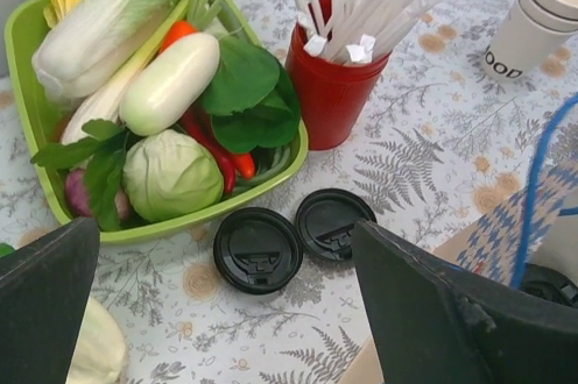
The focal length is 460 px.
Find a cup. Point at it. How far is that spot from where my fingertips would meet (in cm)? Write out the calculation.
Where the fingertips would meet: pixel (225, 230), depth ≈ 14.9 cm
Cup: pixel (522, 43), depth ≈ 59.1 cm
Ahead = object depth - fingertip depth = 59.1 - 14.9 = 44.2 cm
Right of the fingertips ≈ 38.4 cm
Down from the fingertips ≈ -19.0 cm
Straight-line distance = √(ahead² + right² + down²) = √(44.2² + 38.4² + (-19.0)²) = 61.6 cm
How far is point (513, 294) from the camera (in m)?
0.09
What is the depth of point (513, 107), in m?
0.63
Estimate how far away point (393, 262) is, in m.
0.11
